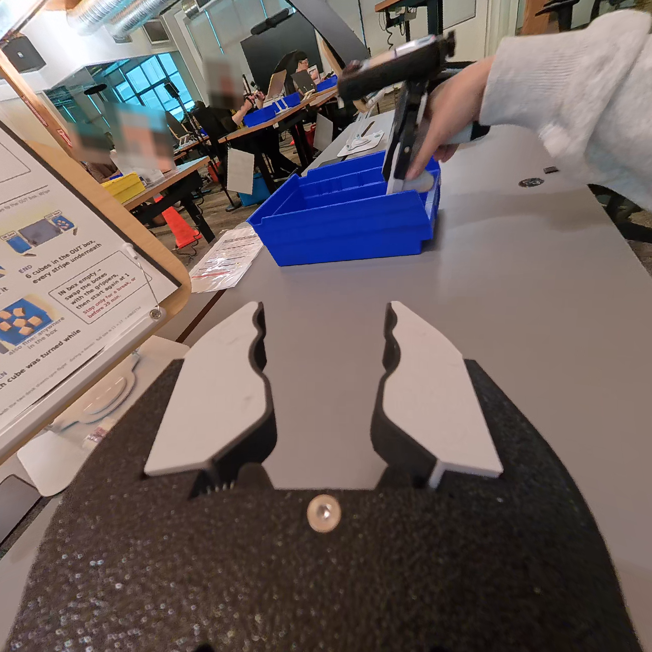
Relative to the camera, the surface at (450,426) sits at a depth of 6.8cm.
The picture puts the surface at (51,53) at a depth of 482.2cm.
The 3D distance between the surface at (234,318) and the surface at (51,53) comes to 826.5cm.
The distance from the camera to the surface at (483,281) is 33.8cm.
